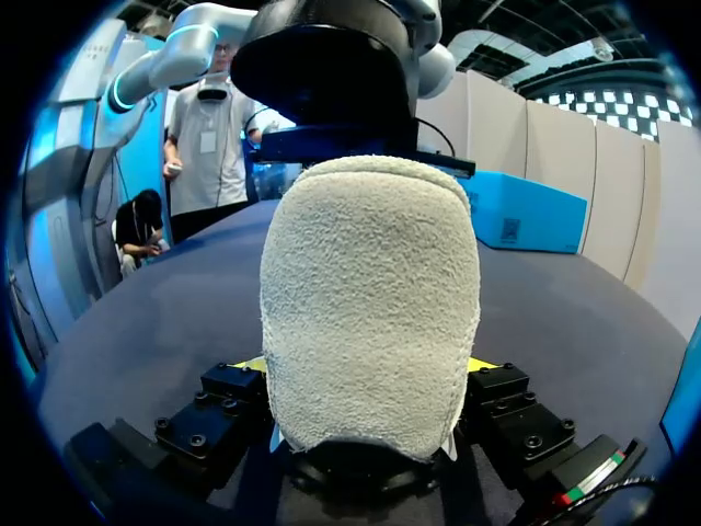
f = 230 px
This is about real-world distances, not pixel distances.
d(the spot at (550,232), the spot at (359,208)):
51.4 cm.
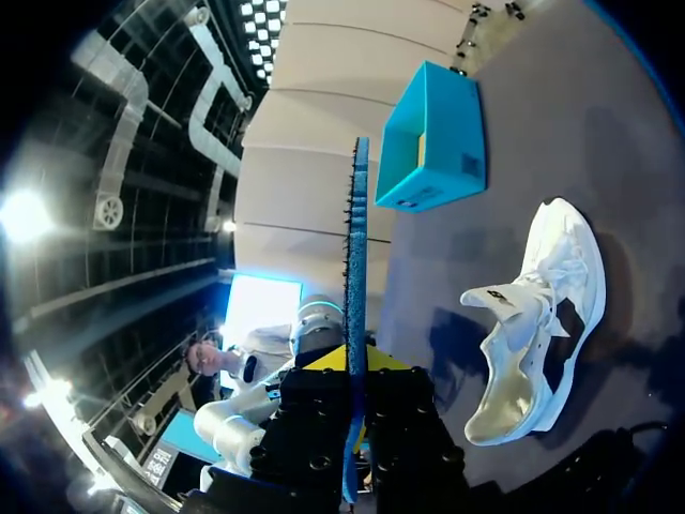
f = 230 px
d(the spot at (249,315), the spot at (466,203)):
184.0 cm.
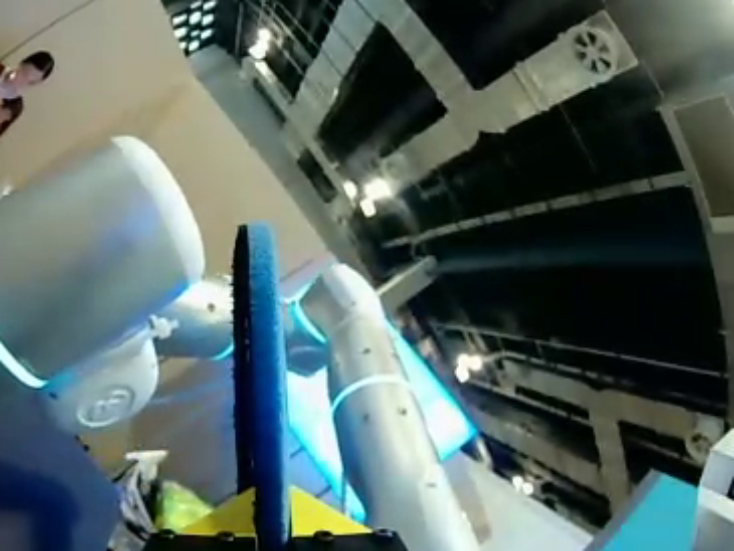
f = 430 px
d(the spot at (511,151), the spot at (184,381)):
454.2 cm.
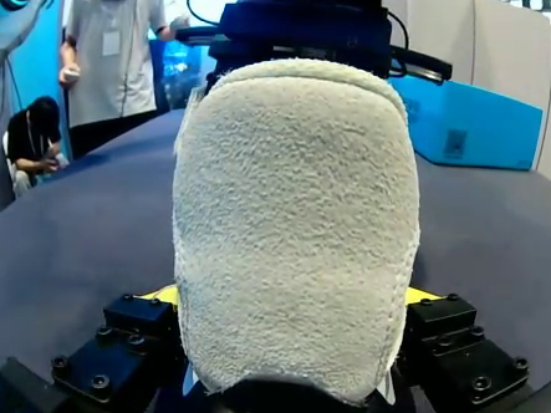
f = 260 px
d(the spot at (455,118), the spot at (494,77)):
208.1 cm.
